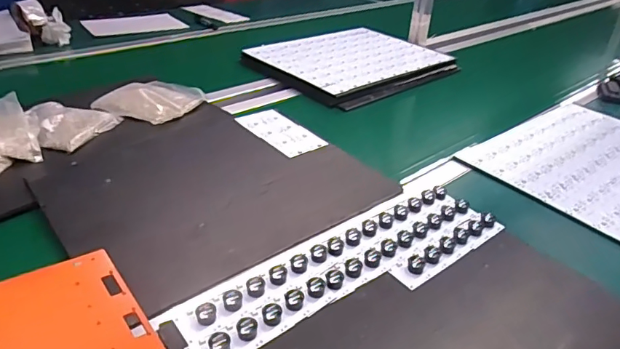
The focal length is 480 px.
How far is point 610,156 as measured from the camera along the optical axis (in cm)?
91.9

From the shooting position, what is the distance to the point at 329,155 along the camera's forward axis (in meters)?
0.863

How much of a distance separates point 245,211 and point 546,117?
2.407ft

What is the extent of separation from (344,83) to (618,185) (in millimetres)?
578

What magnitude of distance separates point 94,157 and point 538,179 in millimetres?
759

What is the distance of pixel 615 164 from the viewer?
2.939 feet

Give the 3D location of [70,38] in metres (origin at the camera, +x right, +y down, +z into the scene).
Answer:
(-0.657, -0.374, 1.312)

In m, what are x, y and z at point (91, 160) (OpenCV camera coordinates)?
(-0.361, -0.023, 0.791)

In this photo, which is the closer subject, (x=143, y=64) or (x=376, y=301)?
(x=376, y=301)

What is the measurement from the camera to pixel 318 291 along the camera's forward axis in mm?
571

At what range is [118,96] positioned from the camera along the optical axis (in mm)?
963

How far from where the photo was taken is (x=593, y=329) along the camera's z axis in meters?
0.552

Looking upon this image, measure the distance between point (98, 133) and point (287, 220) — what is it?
1.330ft

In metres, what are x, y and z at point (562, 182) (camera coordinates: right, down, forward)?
(0.438, 0.013, 0.832)

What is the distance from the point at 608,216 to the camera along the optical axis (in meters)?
0.751

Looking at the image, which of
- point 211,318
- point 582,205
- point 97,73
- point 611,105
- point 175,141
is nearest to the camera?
point 211,318

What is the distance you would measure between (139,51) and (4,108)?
24.23 inches

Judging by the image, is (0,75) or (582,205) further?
(0,75)

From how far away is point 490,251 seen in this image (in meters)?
0.671

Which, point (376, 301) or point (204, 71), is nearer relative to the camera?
point (376, 301)

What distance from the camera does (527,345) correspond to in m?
0.540

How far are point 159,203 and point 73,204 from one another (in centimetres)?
11.9

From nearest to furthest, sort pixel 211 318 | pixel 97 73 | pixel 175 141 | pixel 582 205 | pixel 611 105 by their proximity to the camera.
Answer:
1. pixel 211 318
2. pixel 582 205
3. pixel 175 141
4. pixel 611 105
5. pixel 97 73
